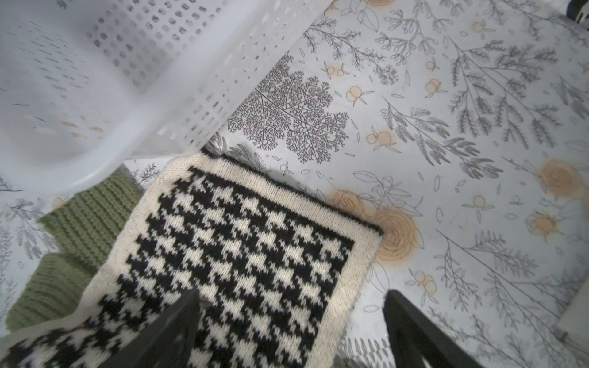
**Question:** Moving forward 7 cm along where it's aimed, does the hand stay short of the green knitted cloth at column 84, row 225? Yes or no?
**Answer:** Yes

**Question:** Gripper needs to go left or right to reach the green knitted cloth at column 84, row 225?
**Answer:** Left

**Question:** Need the left-right offset of the knit at column 224, row 233 wrt the fingertips.
**Answer:** Left 6 cm

**Question:** Moving forward 10 cm along where it's aimed, does the hand stay short of the knit at column 224, row 233? Yes or no?
**Answer:** No

